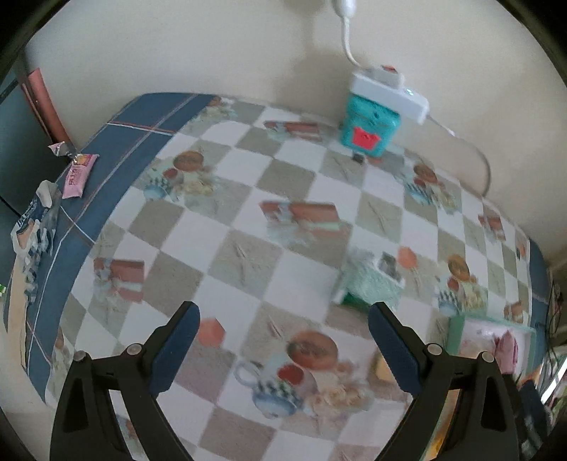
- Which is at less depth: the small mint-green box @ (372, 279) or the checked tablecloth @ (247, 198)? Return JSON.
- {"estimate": "small mint-green box"}
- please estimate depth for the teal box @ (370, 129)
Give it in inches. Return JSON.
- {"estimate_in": 10.4}
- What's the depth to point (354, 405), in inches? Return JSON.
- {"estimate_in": 6.7}
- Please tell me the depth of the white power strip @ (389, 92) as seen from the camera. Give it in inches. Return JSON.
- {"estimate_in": 8.4}
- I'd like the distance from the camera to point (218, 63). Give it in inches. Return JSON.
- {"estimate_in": 12.0}
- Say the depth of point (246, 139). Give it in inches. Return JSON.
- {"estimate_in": 12.2}
